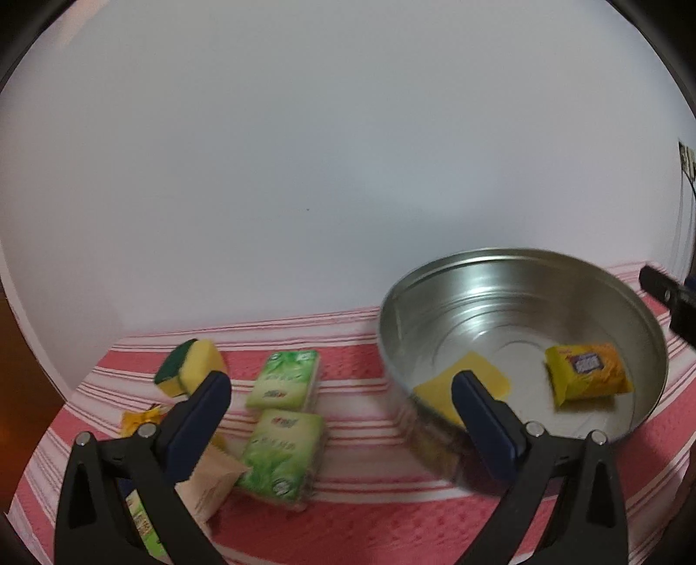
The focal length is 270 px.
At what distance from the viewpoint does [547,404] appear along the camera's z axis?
0.454ft

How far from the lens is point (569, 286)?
0.198 meters

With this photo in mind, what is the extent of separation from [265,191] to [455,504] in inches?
12.68

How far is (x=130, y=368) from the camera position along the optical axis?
27.3cm

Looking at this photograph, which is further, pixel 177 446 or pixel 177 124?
pixel 177 124

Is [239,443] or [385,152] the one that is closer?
[239,443]

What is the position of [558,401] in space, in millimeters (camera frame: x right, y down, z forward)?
(154, 72, 132)

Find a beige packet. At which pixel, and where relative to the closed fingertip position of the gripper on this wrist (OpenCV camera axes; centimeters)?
(213, 483), offset (-7.5, 7.5, -1.2)

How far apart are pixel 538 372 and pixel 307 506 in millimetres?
194

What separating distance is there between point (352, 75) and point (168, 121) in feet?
0.749

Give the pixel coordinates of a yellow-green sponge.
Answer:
[196,365]

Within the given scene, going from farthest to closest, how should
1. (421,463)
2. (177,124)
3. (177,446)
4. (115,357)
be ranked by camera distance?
(115,357), (177,124), (421,463), (177,446)

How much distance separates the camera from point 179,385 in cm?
18.3

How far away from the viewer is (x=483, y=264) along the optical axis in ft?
0.811

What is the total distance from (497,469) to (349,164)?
0.277 m

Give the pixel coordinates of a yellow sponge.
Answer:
(440, 385)

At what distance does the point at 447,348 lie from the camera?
0.215 meters

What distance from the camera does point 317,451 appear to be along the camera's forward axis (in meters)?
0.148

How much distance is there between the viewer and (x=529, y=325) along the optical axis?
0.210m

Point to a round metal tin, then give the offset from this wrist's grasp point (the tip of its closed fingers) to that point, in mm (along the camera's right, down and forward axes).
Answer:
(513, 278), offset (182, -57, 108)

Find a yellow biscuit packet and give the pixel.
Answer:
(587, 370)

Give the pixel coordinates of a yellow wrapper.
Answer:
[137, 420]

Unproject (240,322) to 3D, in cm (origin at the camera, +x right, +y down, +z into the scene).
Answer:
(-13.2, 3.0, 33.4)
